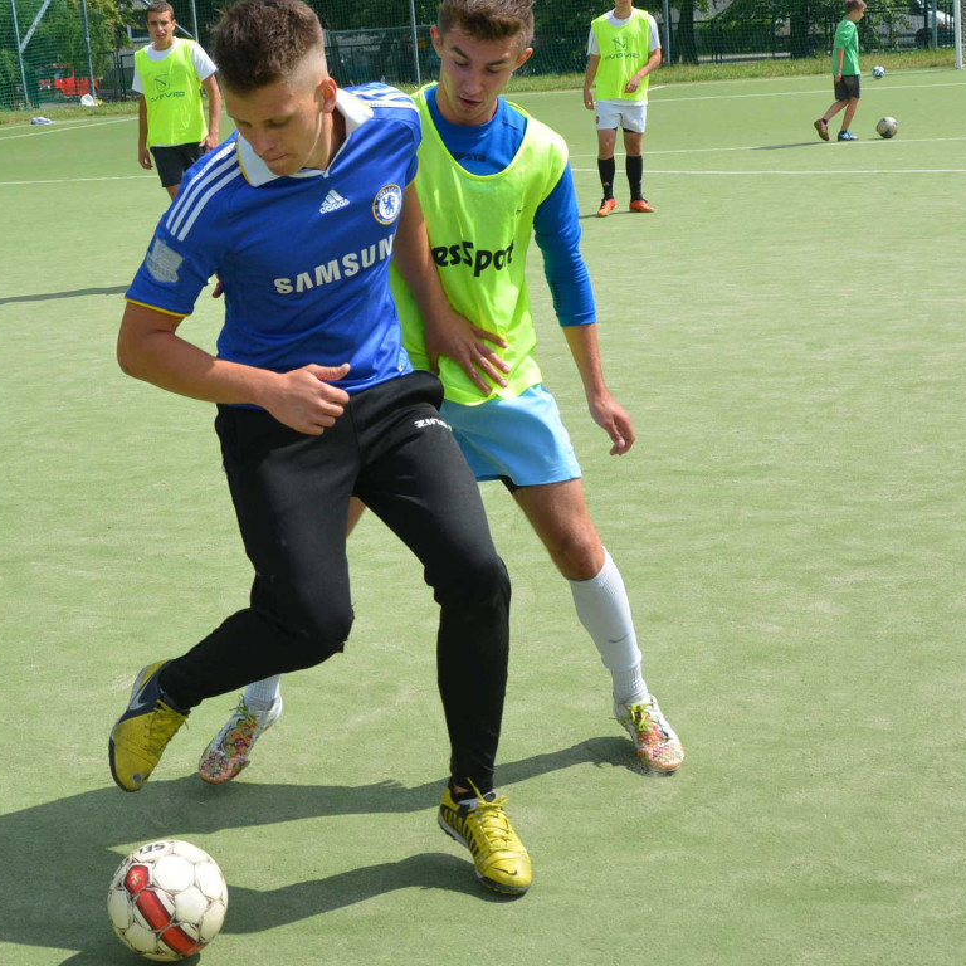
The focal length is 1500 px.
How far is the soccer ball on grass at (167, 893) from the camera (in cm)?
316.6
